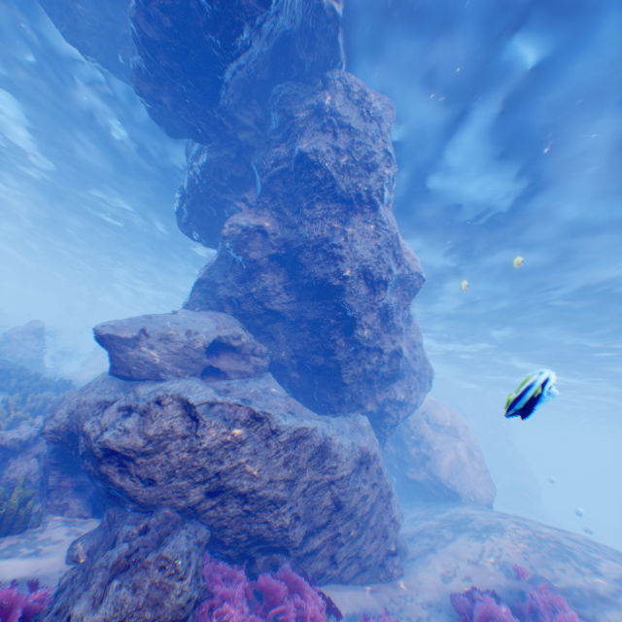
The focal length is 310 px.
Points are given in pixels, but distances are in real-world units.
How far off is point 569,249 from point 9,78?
24.0 m

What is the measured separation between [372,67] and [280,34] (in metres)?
3.12

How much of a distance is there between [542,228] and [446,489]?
39.2ft

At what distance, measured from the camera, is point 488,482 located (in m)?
15.2

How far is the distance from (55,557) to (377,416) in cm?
885

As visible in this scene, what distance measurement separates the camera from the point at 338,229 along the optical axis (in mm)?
8344

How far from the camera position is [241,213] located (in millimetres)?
9164

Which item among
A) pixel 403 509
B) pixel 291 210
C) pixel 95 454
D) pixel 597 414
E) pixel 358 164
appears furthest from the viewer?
pixel 597 414

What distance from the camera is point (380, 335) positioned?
8.96 metres

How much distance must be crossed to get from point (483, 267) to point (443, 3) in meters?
11.8

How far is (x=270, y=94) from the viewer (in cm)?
835

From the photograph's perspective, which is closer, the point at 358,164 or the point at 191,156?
the point at 358,164

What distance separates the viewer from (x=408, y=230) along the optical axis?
14891 mm

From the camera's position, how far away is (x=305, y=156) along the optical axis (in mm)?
8031

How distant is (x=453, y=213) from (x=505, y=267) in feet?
16.3

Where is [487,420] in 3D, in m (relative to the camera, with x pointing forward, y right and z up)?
(39.25, 22.26, -13.80)

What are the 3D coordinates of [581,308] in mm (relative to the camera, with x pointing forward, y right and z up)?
(17344, 15094, 135)

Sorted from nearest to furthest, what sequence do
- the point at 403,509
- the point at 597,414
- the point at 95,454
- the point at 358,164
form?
the point at 95,454 → the point at 358,164 → the point at 403,509 → the point at 597,414

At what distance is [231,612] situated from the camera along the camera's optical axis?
180 inches

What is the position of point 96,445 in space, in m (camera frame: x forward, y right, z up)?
(4.91, -3.38, -2.13)

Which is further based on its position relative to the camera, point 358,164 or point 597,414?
point 597,414

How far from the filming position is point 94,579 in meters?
3.70

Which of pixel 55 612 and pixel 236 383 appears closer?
pixel 55 612
